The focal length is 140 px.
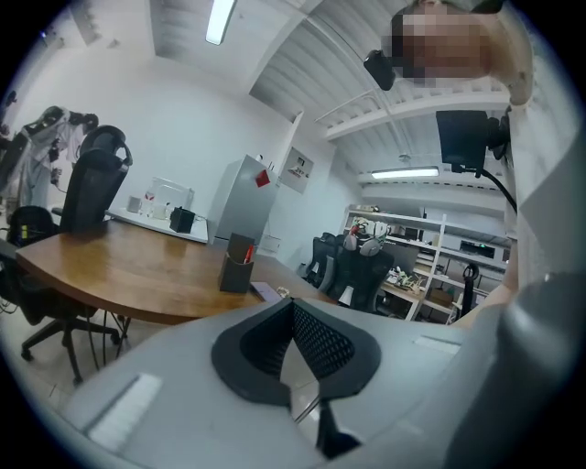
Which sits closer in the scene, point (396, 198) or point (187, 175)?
point (187, 175)

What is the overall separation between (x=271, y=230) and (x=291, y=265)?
0.77 meters

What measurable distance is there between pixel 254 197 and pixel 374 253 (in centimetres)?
121.5

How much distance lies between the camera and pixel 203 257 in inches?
20.33

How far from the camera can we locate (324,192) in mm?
2675

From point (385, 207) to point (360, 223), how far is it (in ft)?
11.22

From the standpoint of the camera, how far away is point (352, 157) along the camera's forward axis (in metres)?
2.74

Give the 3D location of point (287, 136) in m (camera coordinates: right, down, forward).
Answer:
(-0.075, -1.578, 1.998)

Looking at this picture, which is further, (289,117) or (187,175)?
(289,117)

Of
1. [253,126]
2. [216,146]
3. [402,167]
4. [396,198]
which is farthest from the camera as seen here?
[396,198]

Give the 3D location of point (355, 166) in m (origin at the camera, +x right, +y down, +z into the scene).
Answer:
(1.552, -1.619, 3.033)

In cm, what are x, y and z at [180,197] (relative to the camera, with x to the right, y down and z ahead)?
(-79.9, -24.8, 81.5)

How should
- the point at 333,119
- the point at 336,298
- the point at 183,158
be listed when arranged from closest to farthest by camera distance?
the point at 336,298, the point at 183,158, the point at 333,119

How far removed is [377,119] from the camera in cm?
141.0

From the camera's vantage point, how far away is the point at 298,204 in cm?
218.8

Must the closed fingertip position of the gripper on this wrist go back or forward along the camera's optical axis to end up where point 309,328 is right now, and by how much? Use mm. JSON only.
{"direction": "back", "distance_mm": 27}

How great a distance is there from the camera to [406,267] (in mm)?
1689

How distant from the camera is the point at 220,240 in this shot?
4.055 ft

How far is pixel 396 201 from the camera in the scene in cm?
299.3

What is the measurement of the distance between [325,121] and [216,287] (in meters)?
2.82

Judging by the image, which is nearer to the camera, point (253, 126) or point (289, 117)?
point (253, 126)

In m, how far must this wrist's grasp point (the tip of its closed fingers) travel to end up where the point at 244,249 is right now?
0.35

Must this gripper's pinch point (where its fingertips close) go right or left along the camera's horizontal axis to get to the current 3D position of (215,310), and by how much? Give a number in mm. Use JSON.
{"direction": "left", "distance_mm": 180}

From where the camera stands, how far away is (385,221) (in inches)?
106.04

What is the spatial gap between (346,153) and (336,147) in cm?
26.6

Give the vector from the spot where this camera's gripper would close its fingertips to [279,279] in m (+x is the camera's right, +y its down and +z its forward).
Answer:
(-0.065, 0.160, 0.483)

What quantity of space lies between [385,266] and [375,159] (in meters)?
2.61
